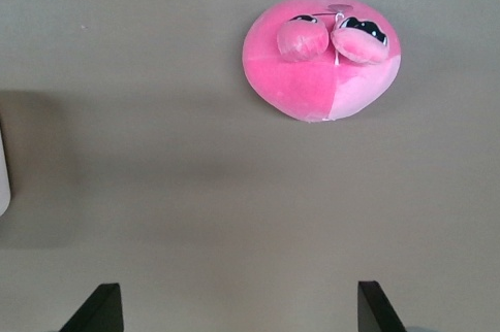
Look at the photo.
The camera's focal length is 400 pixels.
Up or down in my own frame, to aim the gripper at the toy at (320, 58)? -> Up.
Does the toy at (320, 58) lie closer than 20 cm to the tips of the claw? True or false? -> False.
